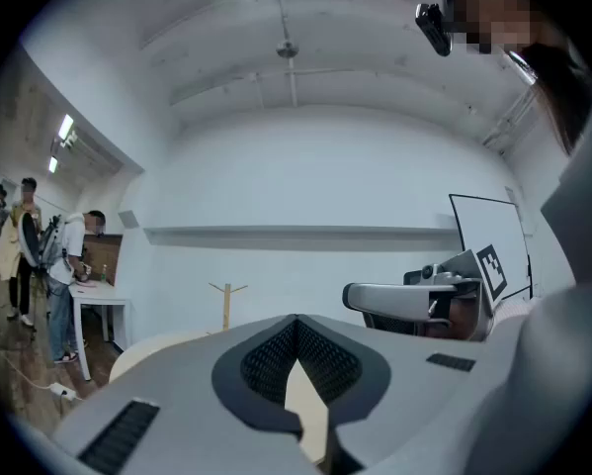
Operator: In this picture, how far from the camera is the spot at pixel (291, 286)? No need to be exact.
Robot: ~107 cm
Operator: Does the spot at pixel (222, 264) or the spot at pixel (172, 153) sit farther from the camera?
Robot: the spot at pixel (172, 153)
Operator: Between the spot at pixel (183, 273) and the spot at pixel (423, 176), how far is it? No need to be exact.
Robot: ~239 cm
